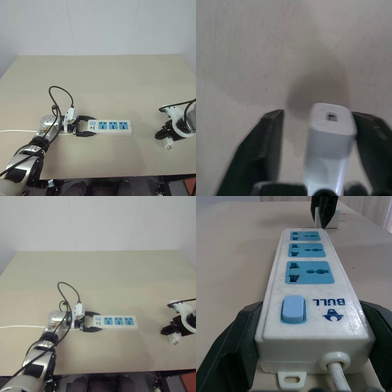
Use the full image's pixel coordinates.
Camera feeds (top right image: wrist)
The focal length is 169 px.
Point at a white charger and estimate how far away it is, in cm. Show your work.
Location: (329, 142)
Edge pixels: (306, 148), (349, 153)
Span in the image = √((349 - 306)² + (153 - 148)²) = 43 px
Physical span ≈ 2.2 cm
Distance = focal length · physical span / span in the image = 169 · 2.2 / 43 = 8.6 cm
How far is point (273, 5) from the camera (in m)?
0.098
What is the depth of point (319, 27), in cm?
9.8
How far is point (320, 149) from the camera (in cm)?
8.5
